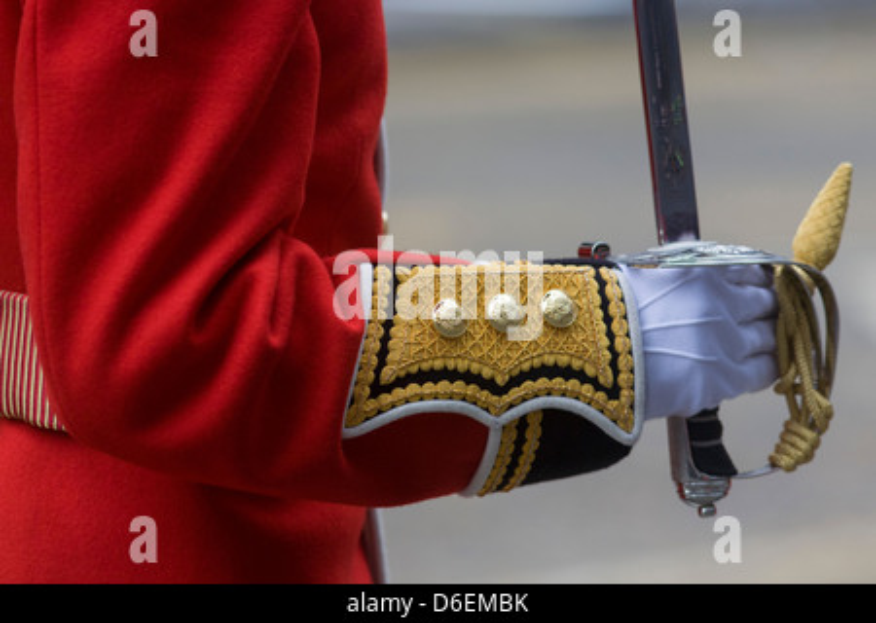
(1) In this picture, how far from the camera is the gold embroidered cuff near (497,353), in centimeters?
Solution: Approximately 124.4cm.
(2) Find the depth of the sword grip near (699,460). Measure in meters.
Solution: I'd say 1.325m.
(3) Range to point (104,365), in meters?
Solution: 1.159m, roughly.
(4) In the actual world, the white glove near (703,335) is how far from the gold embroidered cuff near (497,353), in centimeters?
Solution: 12.5cm or so.
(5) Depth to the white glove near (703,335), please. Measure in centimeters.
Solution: Its depth is about 127.2cm.
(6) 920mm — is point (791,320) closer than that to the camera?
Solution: no
